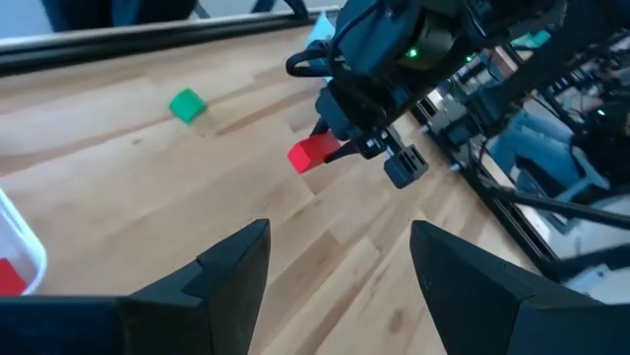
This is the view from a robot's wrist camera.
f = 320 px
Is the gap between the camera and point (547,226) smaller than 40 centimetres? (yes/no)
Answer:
No
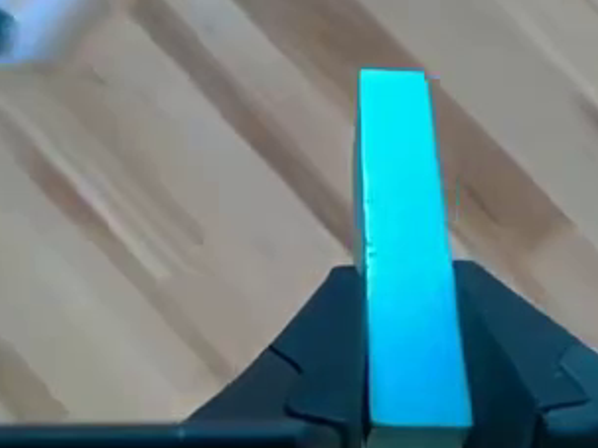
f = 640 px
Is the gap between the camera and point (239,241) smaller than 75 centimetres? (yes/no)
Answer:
Yes
